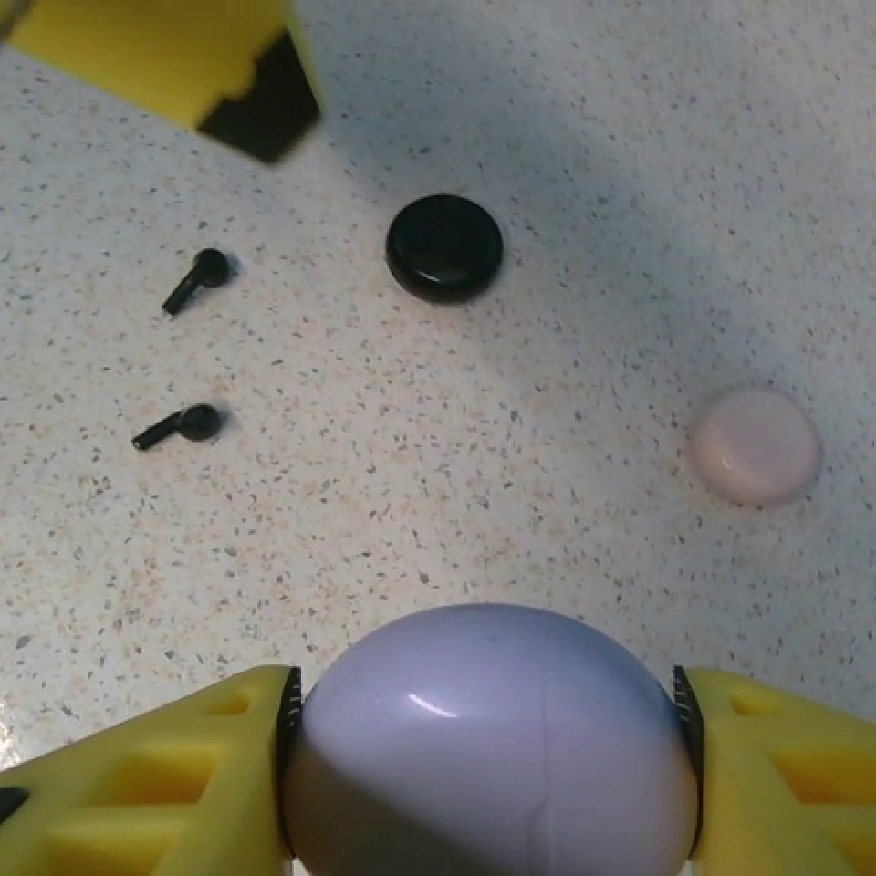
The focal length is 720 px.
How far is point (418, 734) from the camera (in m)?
0.072
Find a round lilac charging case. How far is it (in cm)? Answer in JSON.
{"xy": [490, 767], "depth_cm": 7.1}
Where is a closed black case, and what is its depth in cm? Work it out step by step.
Position in the image: (444, 247)
Opposite edges: (385, 248), (502, 248)
Size in pixels = 502 - 385 = 117 px
Real size ≈ 4.8 cm
Depth = focal length · real size / size in pixels = 720 · 4.8 / 117 = 29.5 cm
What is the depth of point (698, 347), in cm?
31.1
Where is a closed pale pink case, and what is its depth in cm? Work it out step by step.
Position in the image: (754, 444)
Opposite edges: (722, 394), (787, 500)
Size in pixels = √((787 - 722)² + (500 - 394)²) = 124 px
Real size ≈ 4.8 cm
Depth = focal length · real size / size in pixels = 720 · 4.8 / 124 = 27.9 cm
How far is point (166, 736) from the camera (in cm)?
7.2
